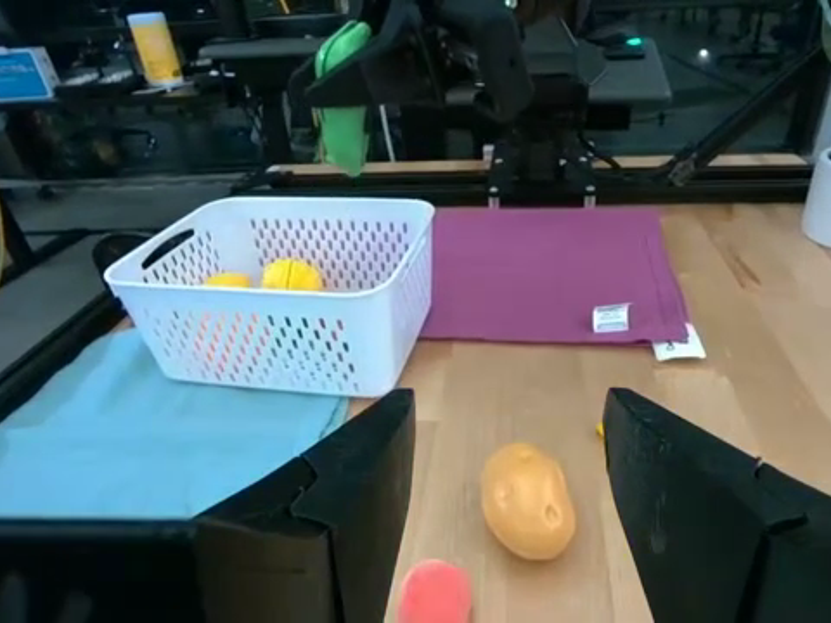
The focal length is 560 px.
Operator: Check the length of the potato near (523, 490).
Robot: 0.06 metres
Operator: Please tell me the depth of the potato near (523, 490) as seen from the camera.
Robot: 0.25 metres
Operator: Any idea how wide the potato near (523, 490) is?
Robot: 0.04 metres
